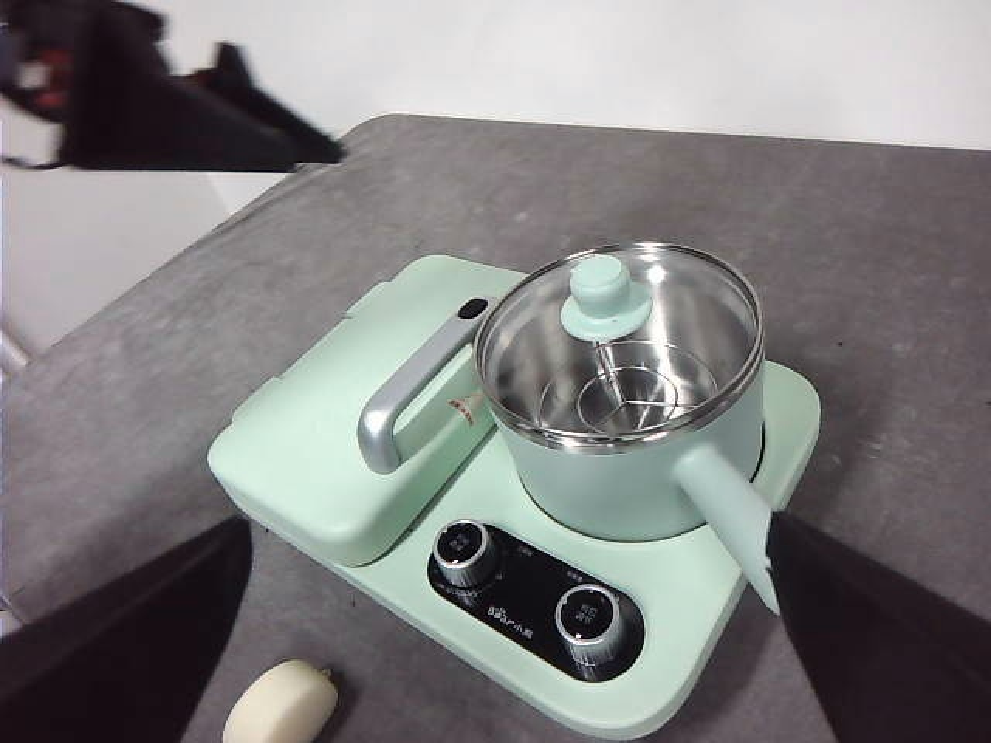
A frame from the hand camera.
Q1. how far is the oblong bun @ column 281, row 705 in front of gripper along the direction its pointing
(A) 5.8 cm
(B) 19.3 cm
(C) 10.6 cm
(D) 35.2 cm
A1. (B)

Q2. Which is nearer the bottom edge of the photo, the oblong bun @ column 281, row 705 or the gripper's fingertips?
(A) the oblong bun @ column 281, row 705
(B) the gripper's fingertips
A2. (A)

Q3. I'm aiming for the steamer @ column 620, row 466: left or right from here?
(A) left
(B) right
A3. (B)

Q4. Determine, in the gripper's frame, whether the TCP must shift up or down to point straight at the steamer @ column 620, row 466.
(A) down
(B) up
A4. (A)

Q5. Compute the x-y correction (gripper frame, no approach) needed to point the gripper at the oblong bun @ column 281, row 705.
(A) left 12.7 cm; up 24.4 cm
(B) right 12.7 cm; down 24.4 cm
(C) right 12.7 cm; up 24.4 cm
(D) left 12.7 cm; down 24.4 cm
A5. (D)

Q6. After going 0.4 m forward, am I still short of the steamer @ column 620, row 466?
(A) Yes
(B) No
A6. (B)

